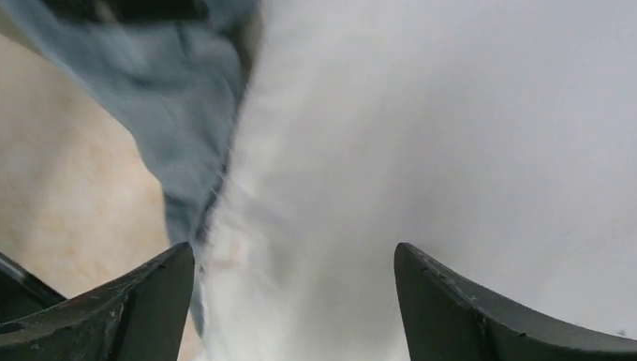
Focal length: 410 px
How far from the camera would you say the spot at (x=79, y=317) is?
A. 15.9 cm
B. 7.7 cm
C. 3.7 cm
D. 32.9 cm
B. 7.7 cm
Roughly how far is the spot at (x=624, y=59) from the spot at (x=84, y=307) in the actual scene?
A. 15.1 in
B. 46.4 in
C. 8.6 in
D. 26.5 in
A. 15.1 in
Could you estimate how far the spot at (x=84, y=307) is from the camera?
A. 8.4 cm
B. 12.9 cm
A. 8.4 cm
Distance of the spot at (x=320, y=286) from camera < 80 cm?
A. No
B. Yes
B. Yes
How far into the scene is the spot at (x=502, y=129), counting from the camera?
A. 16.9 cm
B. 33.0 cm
B. 33.0 cm
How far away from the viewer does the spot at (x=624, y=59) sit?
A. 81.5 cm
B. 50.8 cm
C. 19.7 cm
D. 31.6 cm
D. 31.6 cm
